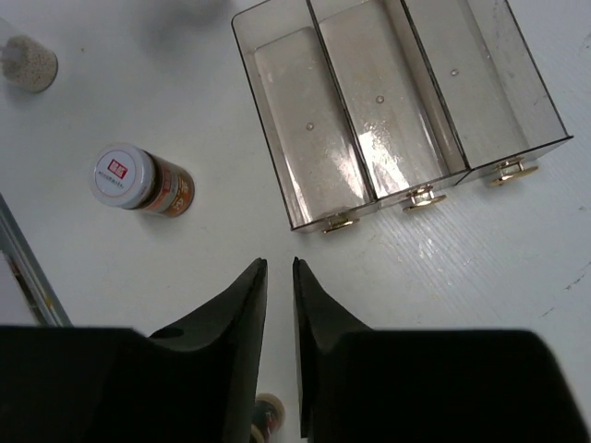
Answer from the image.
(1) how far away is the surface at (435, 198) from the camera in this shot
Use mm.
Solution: 319
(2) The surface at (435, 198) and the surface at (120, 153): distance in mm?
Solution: 289
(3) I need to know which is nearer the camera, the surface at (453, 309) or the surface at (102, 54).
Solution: surface at (453, 309)
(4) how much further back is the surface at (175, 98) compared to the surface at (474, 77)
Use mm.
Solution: 73
